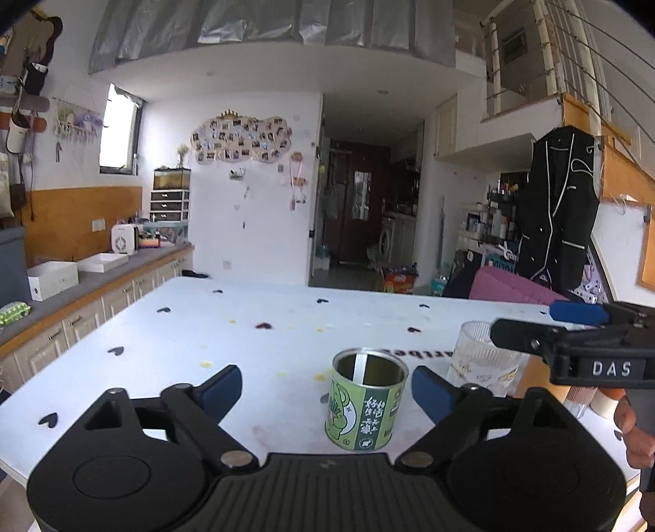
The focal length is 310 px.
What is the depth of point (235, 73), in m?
1.75
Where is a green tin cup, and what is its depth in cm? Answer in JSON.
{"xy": [364, 411], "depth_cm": 25.5}
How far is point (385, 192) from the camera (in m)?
4.43
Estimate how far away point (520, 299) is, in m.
1.02
